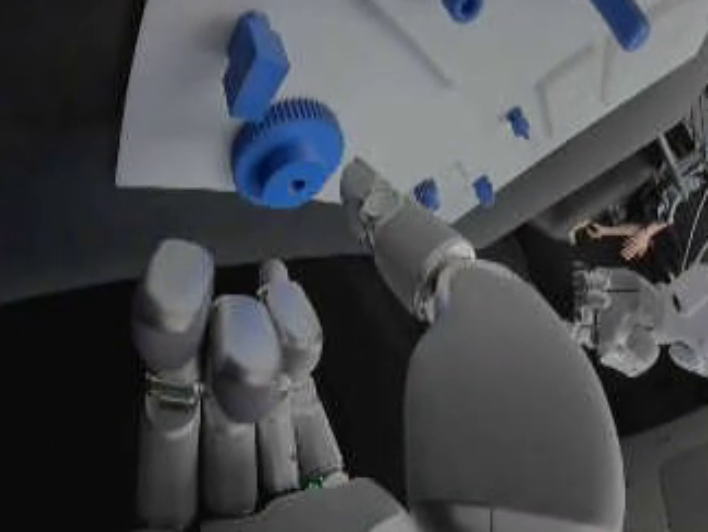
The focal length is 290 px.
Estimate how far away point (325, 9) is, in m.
0.088
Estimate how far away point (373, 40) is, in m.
0.107
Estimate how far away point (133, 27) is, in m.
0.069
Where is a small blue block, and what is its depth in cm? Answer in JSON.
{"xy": [255, 59], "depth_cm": 7.1}
